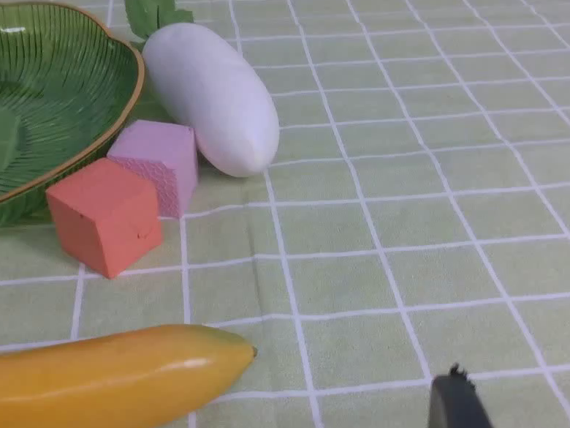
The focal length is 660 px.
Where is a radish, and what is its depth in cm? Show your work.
Position in the image: (210, 88)
Endpoints: (164, 109), (234, 49)
Size in pixels = √((234 − 164)² + (109 − 49)²) = 92 px
True size ≈ 5.5 cm
Depth = focal length × true size ÷ size in pixels = 660 × 5.5 ÷ 92 = 39.5 cm
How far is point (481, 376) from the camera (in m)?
0.29
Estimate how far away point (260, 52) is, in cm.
52.3
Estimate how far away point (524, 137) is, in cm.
43.3
